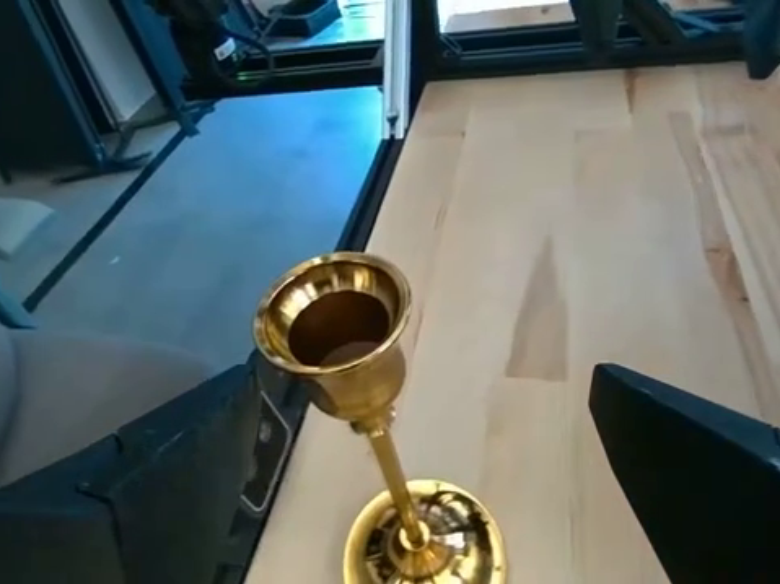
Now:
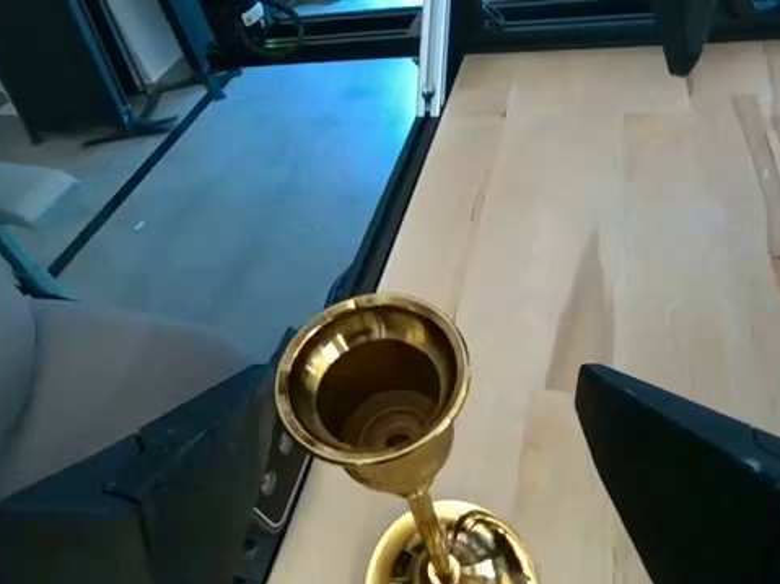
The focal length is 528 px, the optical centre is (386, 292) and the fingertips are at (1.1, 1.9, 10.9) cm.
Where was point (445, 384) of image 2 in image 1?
[392, 315]
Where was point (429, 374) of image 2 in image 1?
[382, 323]
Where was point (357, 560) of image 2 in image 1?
[336, 539]
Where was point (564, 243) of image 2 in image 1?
[520, 247]
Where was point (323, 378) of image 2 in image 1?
[295, 319]
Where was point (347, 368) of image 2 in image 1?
[316, 319]
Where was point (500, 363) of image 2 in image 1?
[465, 355]
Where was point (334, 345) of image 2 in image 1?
[304, 293]
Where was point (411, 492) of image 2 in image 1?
[373, 427]
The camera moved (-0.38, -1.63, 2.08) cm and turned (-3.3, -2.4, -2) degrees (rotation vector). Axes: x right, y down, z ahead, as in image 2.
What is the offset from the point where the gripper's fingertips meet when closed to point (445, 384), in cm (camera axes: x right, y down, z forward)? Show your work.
In image 1: (392, 315)
Lens distortion: small
Corrected for the turn = (392, 315) rotated by (3.3, 2.4, 2) degrees = (414, 285)
Parallax in y = 285 - 384 = -99 px
Pixels from centre = 285 - 292 = -7 px
Depth = (focal length * move down - pixels from centre * move ahead) / parallax = (528 * (-1.63) - (-7) * 2.08) / (-99) = (-860.64 - (-14.56)) / (-99) = -846.08 / (-99) = 8.5 cm
Right of the camera = (x - centre x) * depth / focal length = (445 - 386) * 8.5 / 528 = 0.9 cm
Down from the camera = (y - centre y) * depth / focal length = (384 - 292) * 8.5 / 528 = 1.5 cm
From the fingertips = (right, down, depth) - fingertips = (0.9, 1.5, 8.5) - (1.1, 1.9, 10.9) = (-0.2, -0.4, -2.4) cm
Between the fingers? maybe
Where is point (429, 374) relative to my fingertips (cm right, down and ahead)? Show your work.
In image 1: (382, 323)
Lens distortion: small
Corrected for the turn = (382, 323) rotated by (3.3, 2.4, 2) degrees = (404, 293)
Parallax in y = 293 - 374 = -81 px
Pixels from centre = 293 - 292 = 1 px
Depth = (focal length * move down - pixels from centre * move ahead) / parallax = (528 * (-1.63) - 1 * 2.08) / (-81) = (-860.64 - 2.08) / (-81) = -862.72 / (-81) = 10.7 cm
Right of the camera = (x - centre x) * depth / focal length = (429 - 386) * 10.7 / 528 = 0.9 cm
Down from the camera = (y - centre y) * depth / focal length = (374 - 292) * 10.7 / 528 = 1.7 cm
From the fingertips = (right, down, depth) - fingertips = (0.9, 1.7, 10.7) - (1.1, 1.9, 10.9) = (-0.2, -0.2, -0.2) cm
Between the fingers? yes
